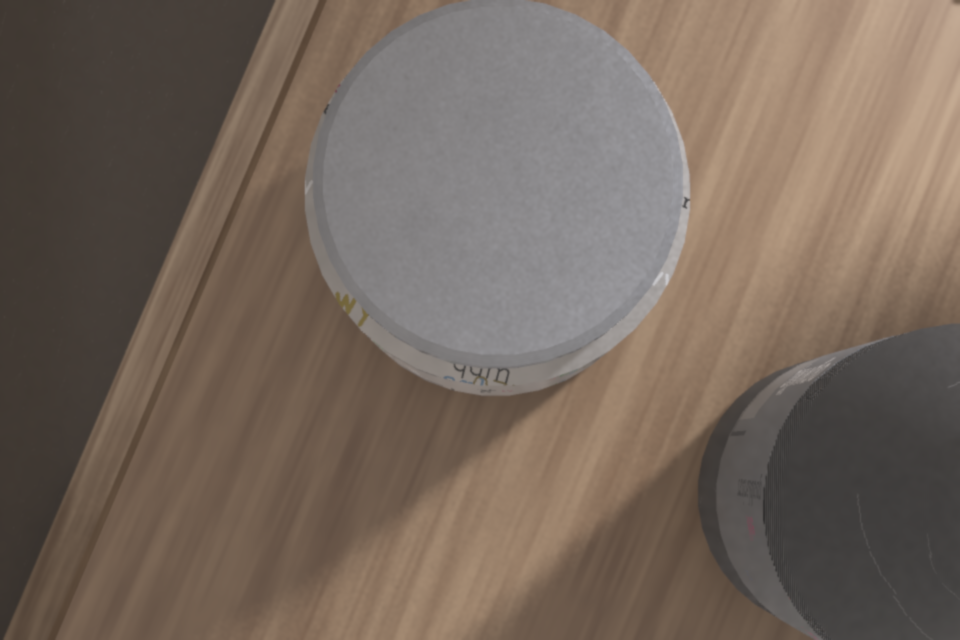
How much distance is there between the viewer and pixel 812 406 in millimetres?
350

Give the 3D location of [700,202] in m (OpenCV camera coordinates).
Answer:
(0.049, -0.026, 0.490)

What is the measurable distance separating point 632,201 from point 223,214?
106.6 centimetres

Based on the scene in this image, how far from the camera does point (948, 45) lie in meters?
0.492

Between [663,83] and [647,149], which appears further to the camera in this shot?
[663,83]

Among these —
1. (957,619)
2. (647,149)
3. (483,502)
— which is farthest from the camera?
(483,502)

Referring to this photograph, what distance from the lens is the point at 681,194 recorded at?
1.294 feet

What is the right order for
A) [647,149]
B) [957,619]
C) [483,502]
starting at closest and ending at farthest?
1. [957,619]
2. [647,149]
3. [483,502]

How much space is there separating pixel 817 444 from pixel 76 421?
1.067 m

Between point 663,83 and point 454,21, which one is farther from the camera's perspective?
point 663,83

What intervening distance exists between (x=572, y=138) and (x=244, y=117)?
3.507 feet

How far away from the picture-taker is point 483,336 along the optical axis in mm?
391

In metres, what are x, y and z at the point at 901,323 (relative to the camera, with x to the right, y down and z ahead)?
(0.094, 0.001, 0.489)

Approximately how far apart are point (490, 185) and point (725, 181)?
0.365 feet

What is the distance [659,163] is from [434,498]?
12.3cm

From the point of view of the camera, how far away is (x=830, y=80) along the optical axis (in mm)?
492

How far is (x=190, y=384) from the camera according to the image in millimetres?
488

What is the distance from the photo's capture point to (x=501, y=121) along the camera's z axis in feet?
1.292

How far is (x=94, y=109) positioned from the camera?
3.538 feet

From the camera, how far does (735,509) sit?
1.353 feet

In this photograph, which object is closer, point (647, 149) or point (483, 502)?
point (647, 149)

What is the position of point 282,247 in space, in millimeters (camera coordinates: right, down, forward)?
(-44, -16, 490)

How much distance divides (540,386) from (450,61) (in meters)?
0.086
